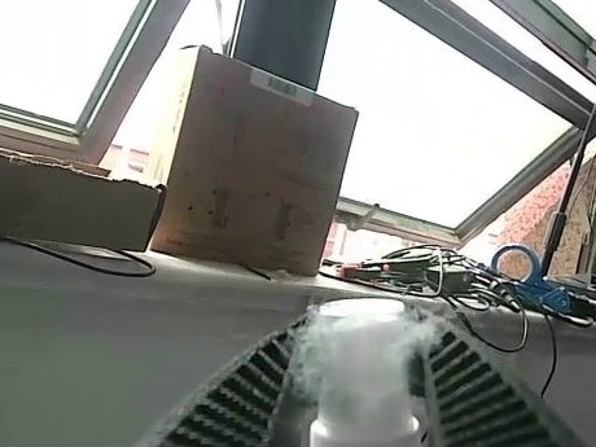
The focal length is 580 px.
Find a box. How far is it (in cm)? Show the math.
Position in the image: (250, 149)
Opposite edges: (156, 142), (339, 190)
Size in pixels = sqrt((339 - 156)^2 + (190 - 142)^2) = 189 px
True size ≈ 21.0 cm
Distance = focal length * true size / size in pixels = 580 * 21.0 / 189 = 64.4 cm
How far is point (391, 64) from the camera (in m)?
1.262
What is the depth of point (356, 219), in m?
1.678
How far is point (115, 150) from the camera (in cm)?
104.1
